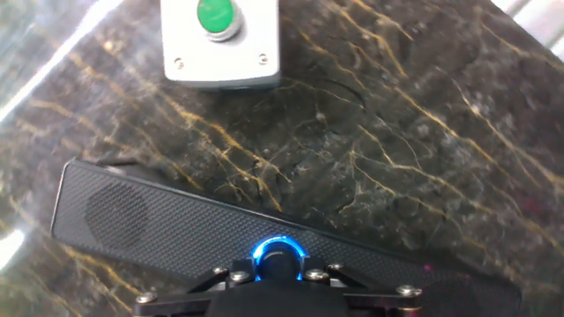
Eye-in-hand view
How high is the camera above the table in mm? 319 mm
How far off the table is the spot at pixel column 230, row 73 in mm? 72 mm
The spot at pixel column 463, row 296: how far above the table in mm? 62 mm
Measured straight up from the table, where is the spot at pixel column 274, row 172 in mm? 0 mm
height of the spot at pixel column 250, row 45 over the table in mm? 73 mm
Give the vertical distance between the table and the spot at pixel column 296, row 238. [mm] 58 mm
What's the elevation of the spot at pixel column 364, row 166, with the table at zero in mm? 0 mm
